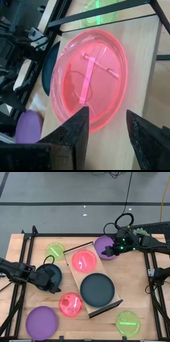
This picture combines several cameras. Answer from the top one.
I need the approach-axis distance from the fingertips to the pink plate located at (91, 79).
Answer:
5.1 inches.
Is the pink plate located at (91, 79) leftward or rightward of the gripper?
Answer:
Left.
